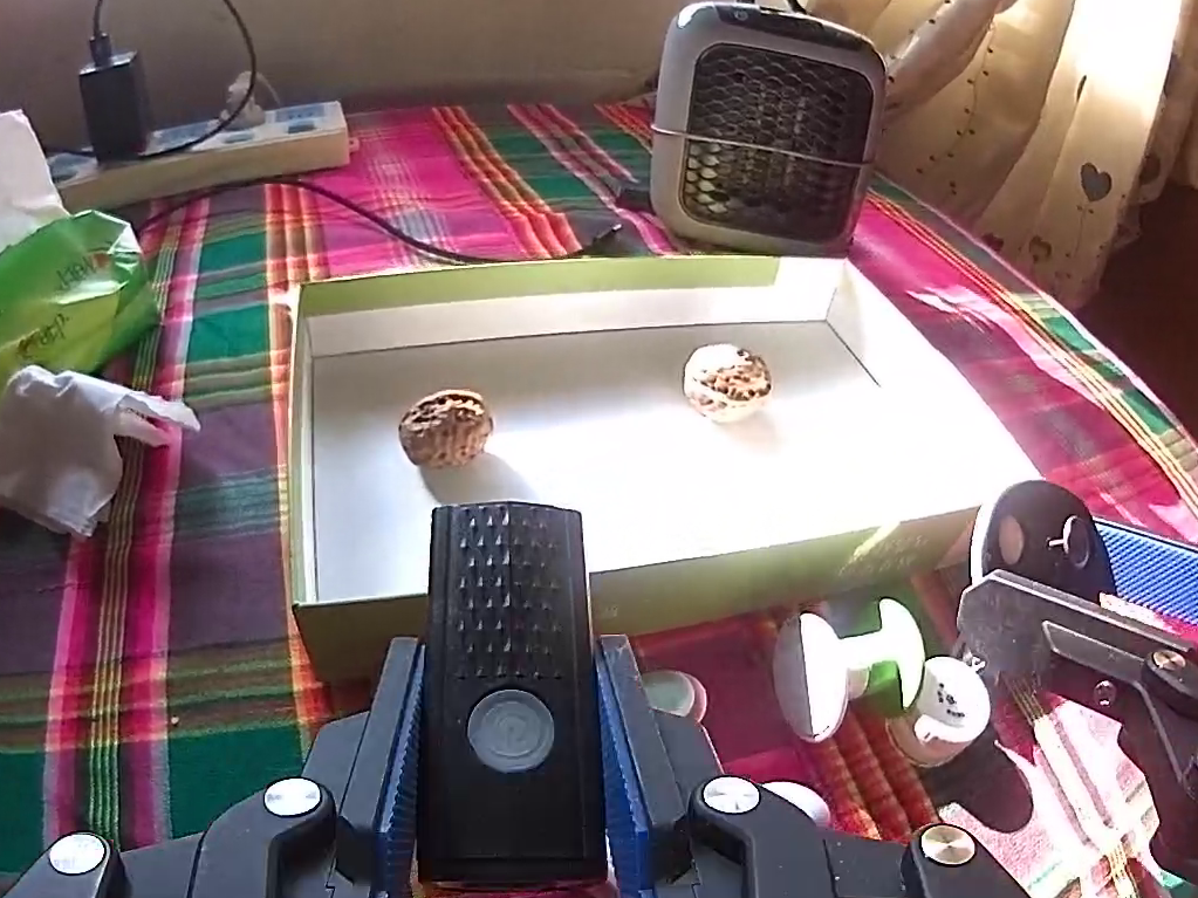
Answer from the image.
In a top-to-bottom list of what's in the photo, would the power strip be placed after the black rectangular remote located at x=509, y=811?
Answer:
No.
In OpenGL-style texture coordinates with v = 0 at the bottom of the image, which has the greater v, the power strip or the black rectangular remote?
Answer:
The power strip.
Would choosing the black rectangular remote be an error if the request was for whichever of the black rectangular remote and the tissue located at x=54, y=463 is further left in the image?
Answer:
Yes.
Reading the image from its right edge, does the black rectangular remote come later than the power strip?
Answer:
No.
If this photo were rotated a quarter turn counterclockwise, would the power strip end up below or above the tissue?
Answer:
Above.
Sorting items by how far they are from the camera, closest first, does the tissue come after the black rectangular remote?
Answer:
Yes.
